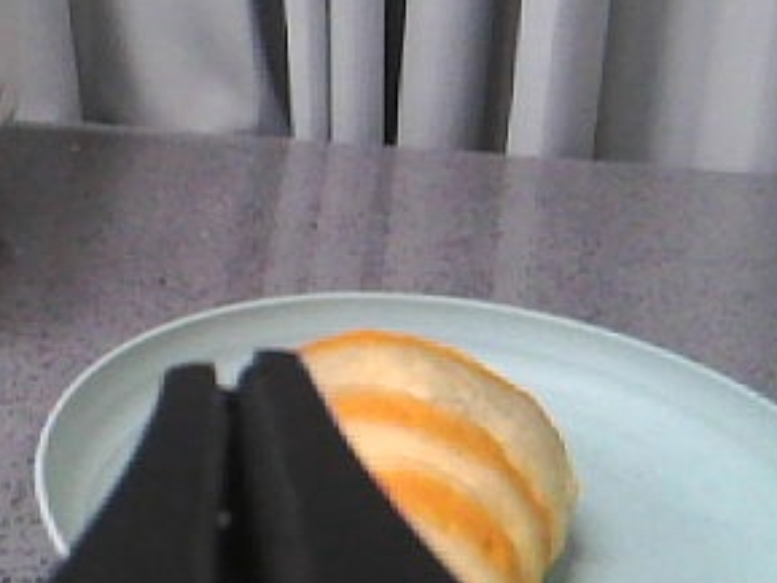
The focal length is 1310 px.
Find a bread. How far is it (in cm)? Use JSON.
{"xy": [461, 447], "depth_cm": 29.1}
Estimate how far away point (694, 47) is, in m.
0.685
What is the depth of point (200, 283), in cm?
49.1
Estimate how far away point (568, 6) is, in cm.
66.6
